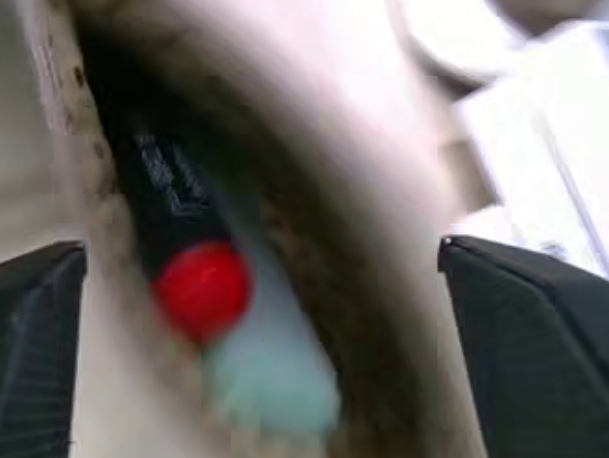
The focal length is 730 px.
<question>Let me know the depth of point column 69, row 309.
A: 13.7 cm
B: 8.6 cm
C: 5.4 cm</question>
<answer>B</answer>
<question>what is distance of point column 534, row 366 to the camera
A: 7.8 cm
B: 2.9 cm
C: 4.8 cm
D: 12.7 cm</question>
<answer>A</answer>
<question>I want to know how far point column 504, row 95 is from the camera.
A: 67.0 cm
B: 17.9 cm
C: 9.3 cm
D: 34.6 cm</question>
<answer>D</answer>
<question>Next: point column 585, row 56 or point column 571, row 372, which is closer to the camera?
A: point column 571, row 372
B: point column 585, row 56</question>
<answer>A</answer>
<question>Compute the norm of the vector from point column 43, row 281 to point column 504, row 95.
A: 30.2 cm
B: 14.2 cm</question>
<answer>A</answer>
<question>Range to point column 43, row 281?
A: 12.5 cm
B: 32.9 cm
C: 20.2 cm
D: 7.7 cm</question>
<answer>D</answer>
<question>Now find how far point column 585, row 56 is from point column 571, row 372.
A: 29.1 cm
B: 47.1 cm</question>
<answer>A</answer>
